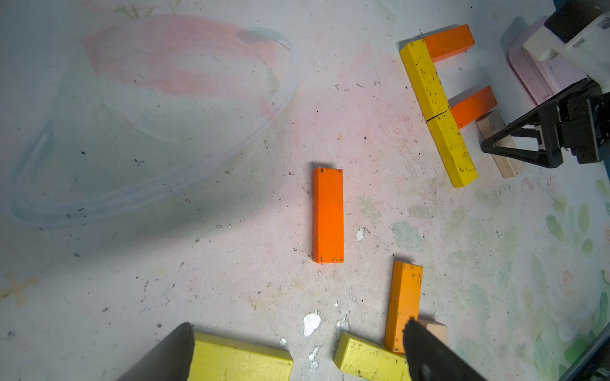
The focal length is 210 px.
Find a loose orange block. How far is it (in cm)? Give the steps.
Pixel: (328, 214)
Opposite edges: (313, 215), (343, 215)
Size in pixels = 343 - 313 = 30 px
Actual size ≈ 3.1 cm
Depth = focal length * actual size / size in pixels = 210 * 3.1 / 30 = 21.7 cm
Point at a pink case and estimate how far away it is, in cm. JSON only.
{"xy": [535, 66], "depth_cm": 31.0}
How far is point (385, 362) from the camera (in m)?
0.215
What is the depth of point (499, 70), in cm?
32.4
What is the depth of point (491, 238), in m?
0.291
